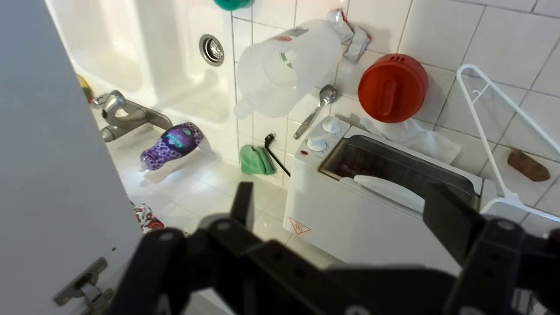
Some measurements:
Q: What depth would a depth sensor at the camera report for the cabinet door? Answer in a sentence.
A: The distance between the lens and the cabinet door is 325 mm.
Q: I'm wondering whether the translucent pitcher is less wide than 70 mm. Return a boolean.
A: false
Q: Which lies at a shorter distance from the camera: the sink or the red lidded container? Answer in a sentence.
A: Looking at the sink and the red lidded container, the camera sits closer to the red lidded container.
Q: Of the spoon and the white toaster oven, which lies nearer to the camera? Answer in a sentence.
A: Out of the spoon and the white toaster oven, closest to the camera is the white toaster oven.
